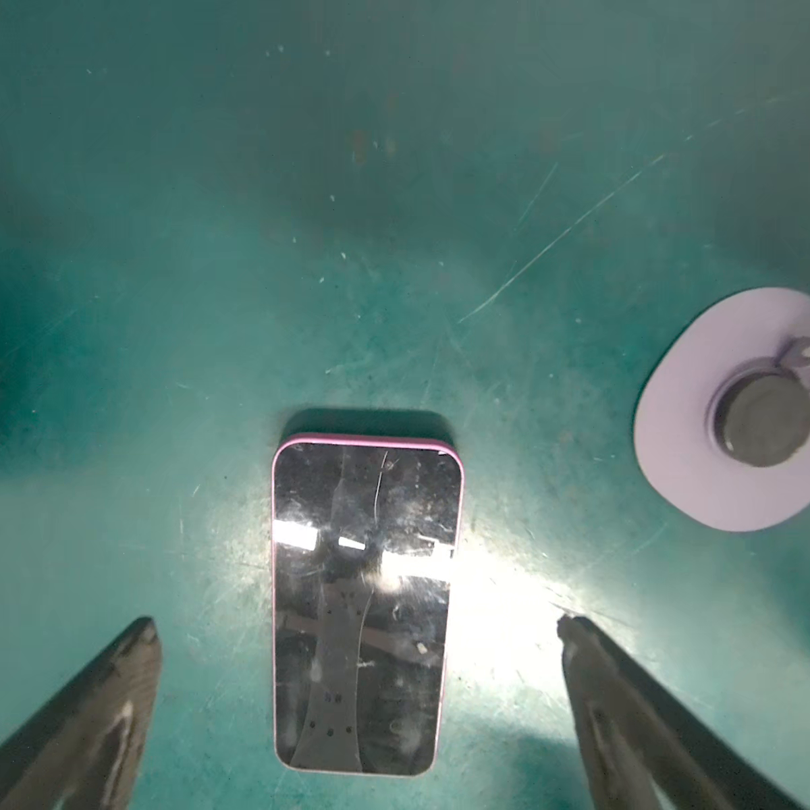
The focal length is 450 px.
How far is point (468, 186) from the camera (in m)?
0.153
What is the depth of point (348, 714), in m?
0.196
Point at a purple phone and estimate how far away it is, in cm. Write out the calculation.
Location: (364, 496)
Edge pixels: (273, 600), (447, 609)
Span in the image = sqrt((447 - 273)^2 + (609 - 600)^2) = 174 px
Real span: about 6.9 cm
Depth = focal length * real span / span in the image = 450 * 6.9 / 174 = 17.8 cm
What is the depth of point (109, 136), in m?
0.152
